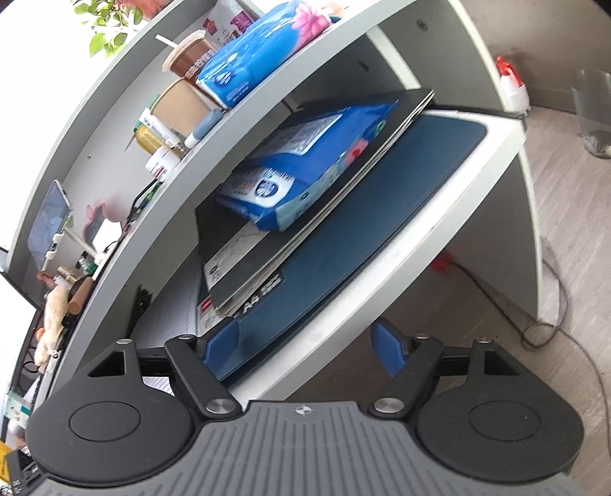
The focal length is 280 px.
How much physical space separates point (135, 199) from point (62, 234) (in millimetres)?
218

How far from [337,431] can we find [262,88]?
0.191 metres

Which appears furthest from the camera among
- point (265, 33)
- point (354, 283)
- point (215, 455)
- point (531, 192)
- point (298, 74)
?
point (531, 192)

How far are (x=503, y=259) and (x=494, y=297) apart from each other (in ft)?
0.660

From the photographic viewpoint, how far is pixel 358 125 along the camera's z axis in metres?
0.181

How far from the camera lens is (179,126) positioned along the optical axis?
1.229 ft

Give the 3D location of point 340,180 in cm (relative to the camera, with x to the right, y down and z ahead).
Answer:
(2.4, -4.9, 18.0)

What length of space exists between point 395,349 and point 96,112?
0.744 metres

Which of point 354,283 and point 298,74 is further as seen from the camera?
point 298,74

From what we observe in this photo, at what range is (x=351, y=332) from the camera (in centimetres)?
13.7

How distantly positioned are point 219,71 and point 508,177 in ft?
1.313

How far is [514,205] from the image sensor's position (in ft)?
1.162

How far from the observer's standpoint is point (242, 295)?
0.180m

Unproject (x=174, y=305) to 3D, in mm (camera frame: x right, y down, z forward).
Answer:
(-133, 51, 270)

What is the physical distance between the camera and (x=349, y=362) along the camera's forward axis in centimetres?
89.2

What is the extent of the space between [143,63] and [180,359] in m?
0.740

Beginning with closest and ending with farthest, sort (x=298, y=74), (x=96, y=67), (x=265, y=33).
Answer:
(x=298, y=74)
(x=265, y=33)
(x=96, y=67)

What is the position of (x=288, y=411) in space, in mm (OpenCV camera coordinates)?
(-3, 32, 53)

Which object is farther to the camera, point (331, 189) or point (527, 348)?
point (527, 348)

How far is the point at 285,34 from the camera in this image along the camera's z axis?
0.783 feet

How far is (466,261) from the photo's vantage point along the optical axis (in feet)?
2.394

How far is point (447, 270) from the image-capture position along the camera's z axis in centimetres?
82.6

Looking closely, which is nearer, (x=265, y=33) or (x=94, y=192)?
(x=265, y=33)
